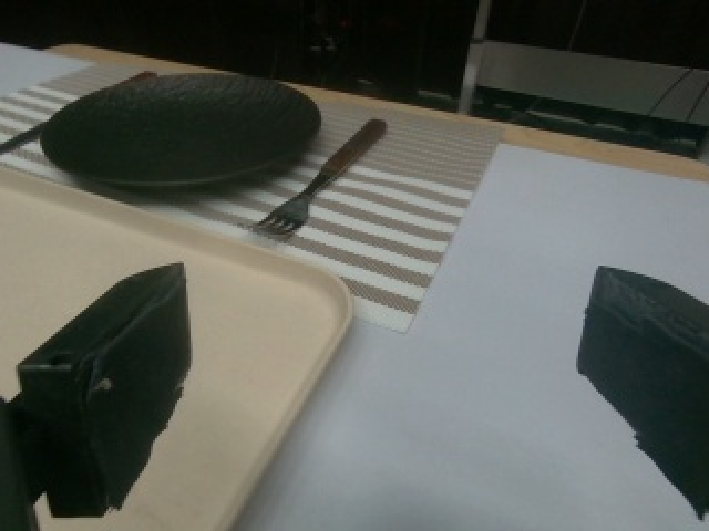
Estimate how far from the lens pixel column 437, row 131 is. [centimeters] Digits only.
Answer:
42.9
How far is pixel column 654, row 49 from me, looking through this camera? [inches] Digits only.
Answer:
66.3
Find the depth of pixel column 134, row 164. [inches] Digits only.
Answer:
13.2
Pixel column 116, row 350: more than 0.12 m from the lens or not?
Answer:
No.
